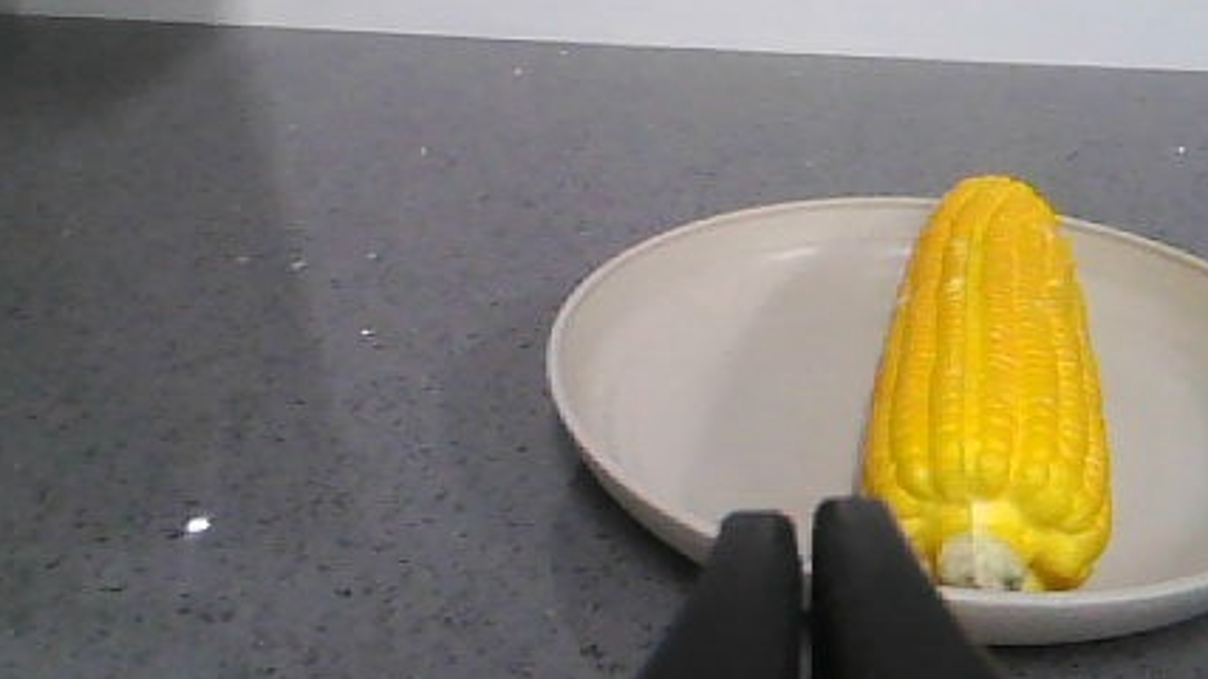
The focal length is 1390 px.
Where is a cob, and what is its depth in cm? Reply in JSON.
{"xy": [994, 386], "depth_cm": 28.2}
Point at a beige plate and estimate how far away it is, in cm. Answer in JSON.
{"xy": [686, 360], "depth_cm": 36.2}
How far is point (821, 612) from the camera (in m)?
0.097
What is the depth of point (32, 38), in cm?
63.5
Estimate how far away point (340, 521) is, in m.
0.305
